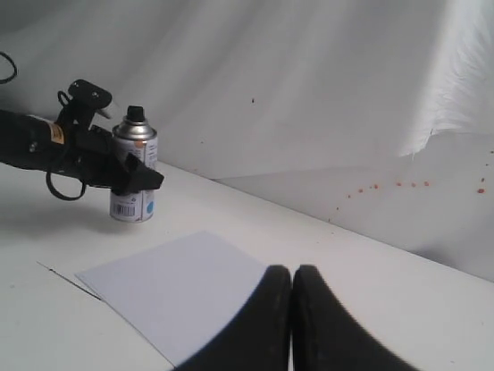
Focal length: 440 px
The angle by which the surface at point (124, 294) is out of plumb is 89 deg.
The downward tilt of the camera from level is 22 deg.
